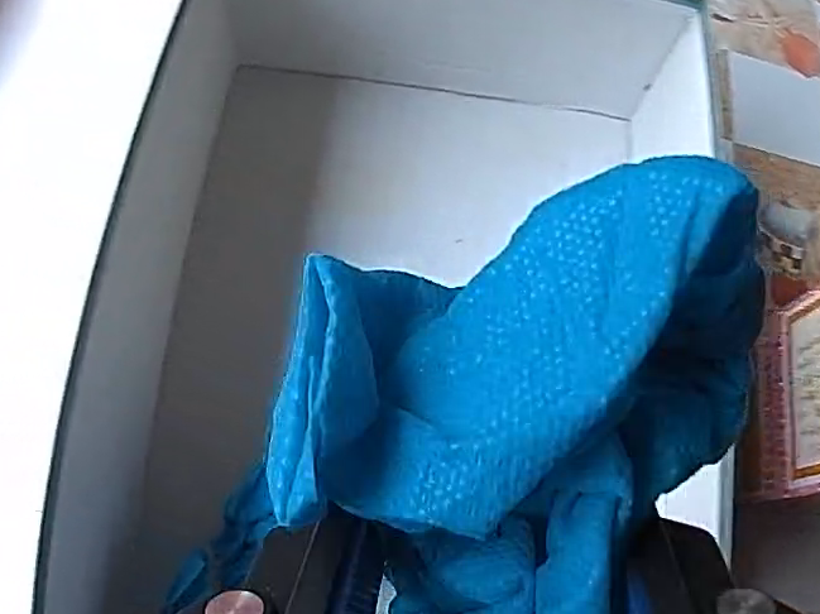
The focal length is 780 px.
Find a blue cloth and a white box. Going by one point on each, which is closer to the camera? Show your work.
Blue cloth: pixel (508, 418), depth ≈ 8.4 cm
White box: pixel (375, 104), depth ≈ 36.3 cm
Compare the depths: 8.4 < 36.3
Closer: blue cloth
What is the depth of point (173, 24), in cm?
25.1
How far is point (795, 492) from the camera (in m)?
0.26
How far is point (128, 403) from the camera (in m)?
0.26
